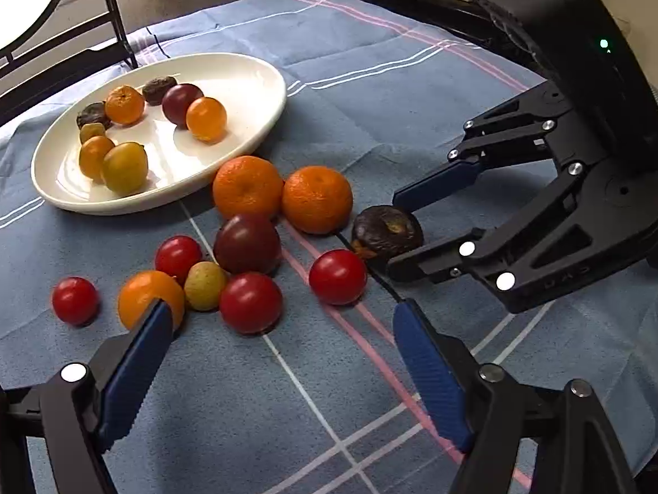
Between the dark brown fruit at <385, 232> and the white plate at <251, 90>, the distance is 8.7 inches.
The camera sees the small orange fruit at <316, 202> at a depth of 7.8 inches.
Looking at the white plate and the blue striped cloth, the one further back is the white plate.
